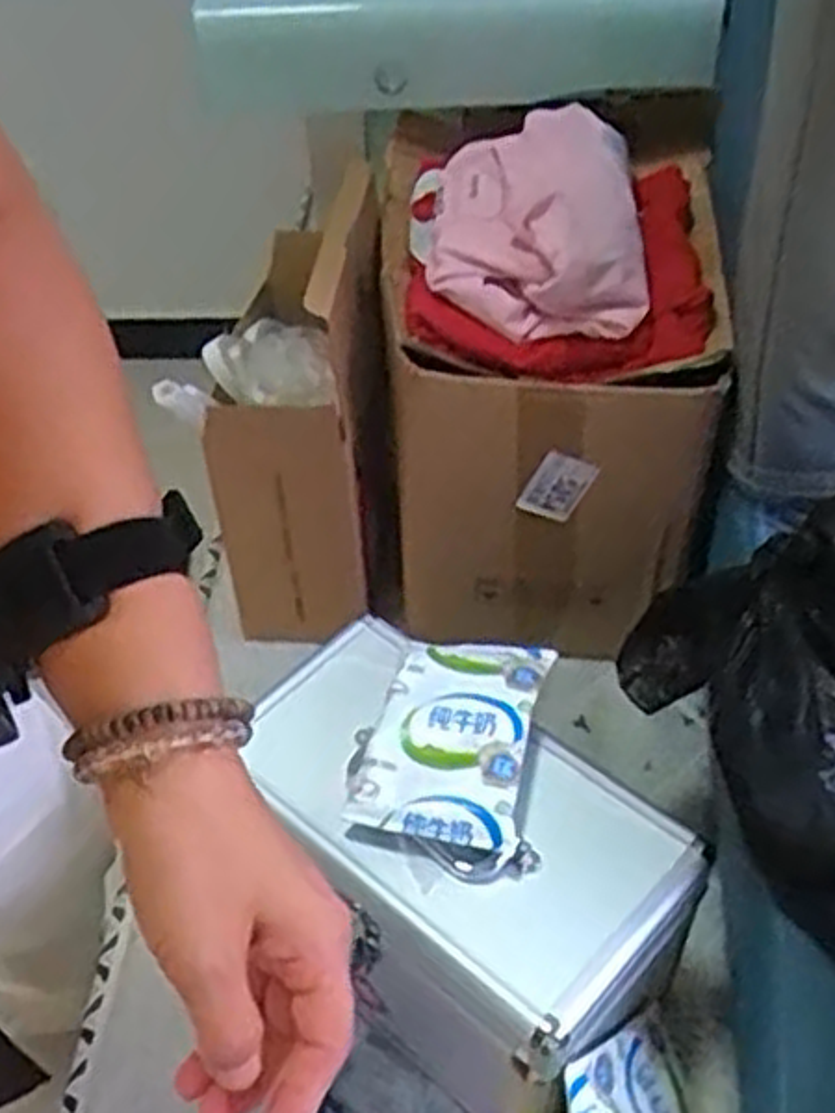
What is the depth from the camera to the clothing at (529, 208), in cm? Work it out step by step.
Edge pixels: (408, 234), (642, 234)
True size across the view ≈ 17.2 cm
Apparent size = 642 − 408 = 234 px
Focal length ≈ 1210 px
Depth = focal length × true size ÷ apparent size = 1210 × 17.2 ÷ 234 = 88.9 cm
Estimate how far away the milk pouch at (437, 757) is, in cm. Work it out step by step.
Edge pixels: (537, 649), (493, 871)
True size across the view ≈ 13.5 cm
Apparent size = √((537 − 493)² + (871 − 649)²) = 226 px
Depth = focal length × true size ÷ apparent size = 1210 × 13.5 ÷ 226 = 72.3 cm
